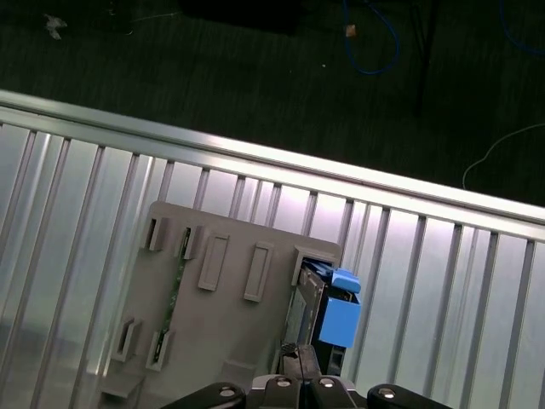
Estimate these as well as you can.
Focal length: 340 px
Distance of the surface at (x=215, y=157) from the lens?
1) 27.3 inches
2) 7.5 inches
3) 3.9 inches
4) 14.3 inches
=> 4) 14.3 inches
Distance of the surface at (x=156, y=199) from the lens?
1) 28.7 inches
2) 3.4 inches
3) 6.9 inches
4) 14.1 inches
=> 4) 14.1 inches
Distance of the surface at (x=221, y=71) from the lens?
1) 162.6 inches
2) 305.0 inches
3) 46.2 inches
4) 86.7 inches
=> 3) 46.2 inches
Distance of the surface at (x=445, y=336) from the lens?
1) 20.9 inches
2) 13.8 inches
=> 2) 13.8 inches
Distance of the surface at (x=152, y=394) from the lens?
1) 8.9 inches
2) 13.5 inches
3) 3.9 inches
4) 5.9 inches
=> 2) 13.5 inches
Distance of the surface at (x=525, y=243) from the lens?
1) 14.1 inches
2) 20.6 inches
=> 1) 14.1 inches
